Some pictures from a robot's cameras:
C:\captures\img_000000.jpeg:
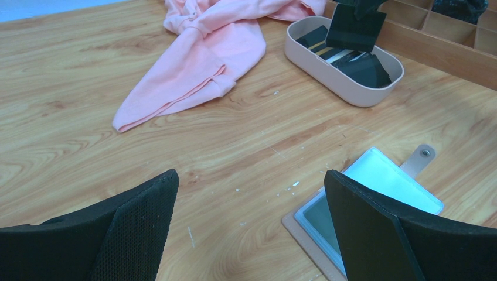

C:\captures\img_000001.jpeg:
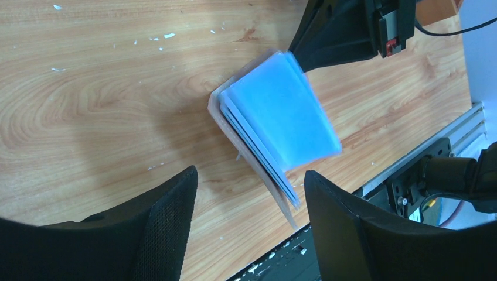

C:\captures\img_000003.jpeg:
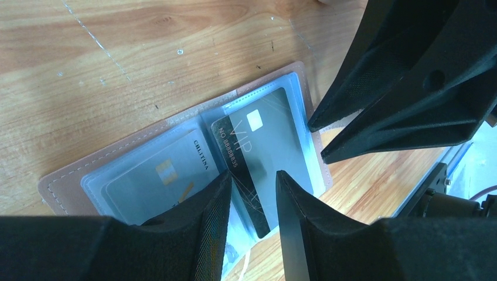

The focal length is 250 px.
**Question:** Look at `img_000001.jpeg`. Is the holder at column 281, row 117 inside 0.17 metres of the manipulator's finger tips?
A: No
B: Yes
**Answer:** B

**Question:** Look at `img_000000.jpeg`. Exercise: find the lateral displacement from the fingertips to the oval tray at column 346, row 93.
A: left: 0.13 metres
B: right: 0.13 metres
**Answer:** B

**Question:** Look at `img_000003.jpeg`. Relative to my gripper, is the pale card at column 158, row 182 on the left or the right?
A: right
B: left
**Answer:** B

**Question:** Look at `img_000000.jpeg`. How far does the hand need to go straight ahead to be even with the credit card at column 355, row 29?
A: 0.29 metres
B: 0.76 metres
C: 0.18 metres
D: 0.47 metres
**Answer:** A

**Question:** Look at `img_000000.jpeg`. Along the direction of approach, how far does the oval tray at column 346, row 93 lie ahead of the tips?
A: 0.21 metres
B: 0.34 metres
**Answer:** A

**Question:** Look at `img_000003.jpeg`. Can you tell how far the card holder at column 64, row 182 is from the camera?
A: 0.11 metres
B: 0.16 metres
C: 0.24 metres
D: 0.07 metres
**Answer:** A

